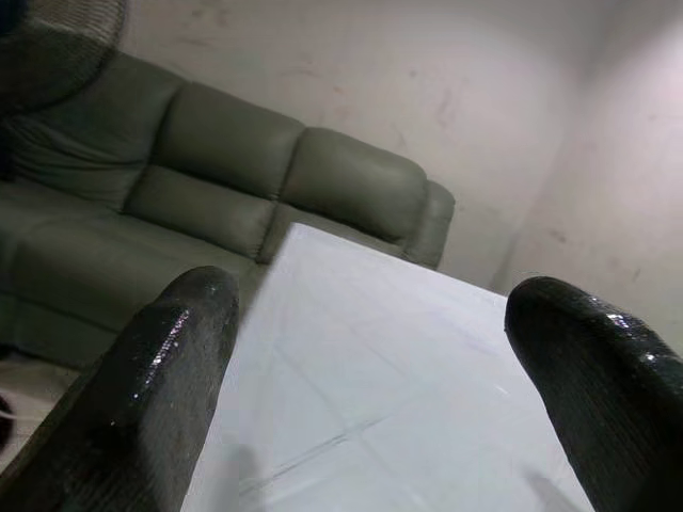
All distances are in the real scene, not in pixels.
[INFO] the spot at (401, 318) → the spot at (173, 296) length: 51.0 cm
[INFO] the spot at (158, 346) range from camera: 6.5 cm
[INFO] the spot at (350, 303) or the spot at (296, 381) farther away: the spot at (350, 303)
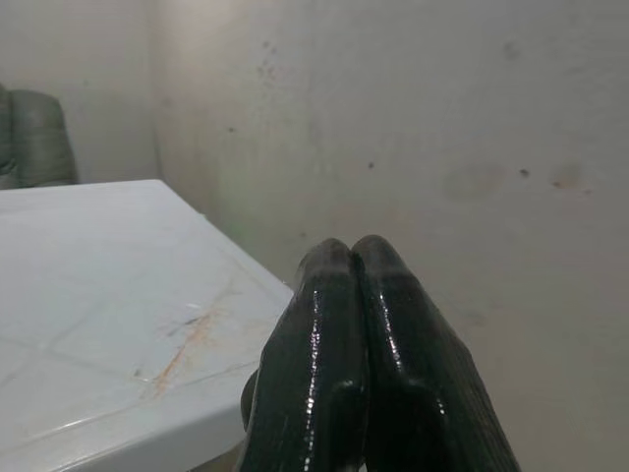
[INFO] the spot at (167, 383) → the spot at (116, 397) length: 3.6 cm
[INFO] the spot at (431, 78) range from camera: 49.9 cm
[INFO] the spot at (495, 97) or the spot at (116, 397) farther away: the spot at (495, 97)
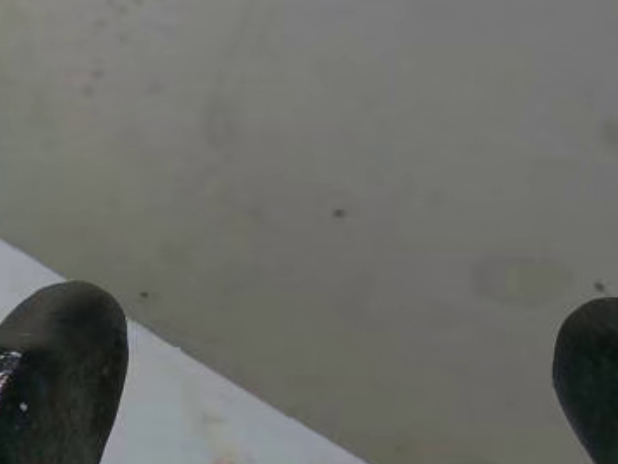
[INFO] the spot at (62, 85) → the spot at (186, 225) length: 24.8 cm
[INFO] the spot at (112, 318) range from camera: 9.7 cm
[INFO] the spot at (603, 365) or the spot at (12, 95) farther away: the spot at (12, 95)
